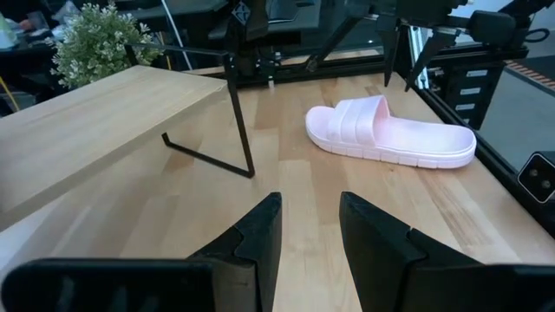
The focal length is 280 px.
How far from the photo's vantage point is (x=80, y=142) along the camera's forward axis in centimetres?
25.3

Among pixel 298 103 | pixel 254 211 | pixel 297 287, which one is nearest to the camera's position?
pixel 254 211

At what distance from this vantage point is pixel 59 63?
53.5cm

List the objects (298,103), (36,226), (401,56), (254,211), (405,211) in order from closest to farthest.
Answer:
(254,211) < (405,211) < (36,226) < (298,103) < (401,56)

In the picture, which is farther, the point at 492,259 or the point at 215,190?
the point at 215,190

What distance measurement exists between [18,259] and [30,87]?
3065 mm

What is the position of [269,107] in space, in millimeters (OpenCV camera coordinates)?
(-24, -120, 650)

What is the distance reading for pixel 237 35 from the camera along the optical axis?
0.615 m

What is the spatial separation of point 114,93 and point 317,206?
0.295m

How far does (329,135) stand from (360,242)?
1.287ft

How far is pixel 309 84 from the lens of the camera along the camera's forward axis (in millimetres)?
744

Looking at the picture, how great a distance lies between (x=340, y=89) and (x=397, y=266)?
676 millimetres

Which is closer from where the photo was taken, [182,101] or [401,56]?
[182,101]

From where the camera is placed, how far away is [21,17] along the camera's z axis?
240.8cm

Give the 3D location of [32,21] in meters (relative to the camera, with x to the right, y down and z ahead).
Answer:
(-2.145, -1.196, 2.413)

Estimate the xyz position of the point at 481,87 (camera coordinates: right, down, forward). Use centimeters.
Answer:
(61.2, -21.6, 84.2)

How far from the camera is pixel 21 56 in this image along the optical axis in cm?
220.4

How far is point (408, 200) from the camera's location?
1.214 feet

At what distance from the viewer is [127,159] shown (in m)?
0.526

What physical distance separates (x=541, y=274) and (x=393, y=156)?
1.386 ft

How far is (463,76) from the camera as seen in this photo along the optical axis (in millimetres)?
816

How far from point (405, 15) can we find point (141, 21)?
3.355 feet

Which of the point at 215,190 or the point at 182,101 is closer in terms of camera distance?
the point at 182,101
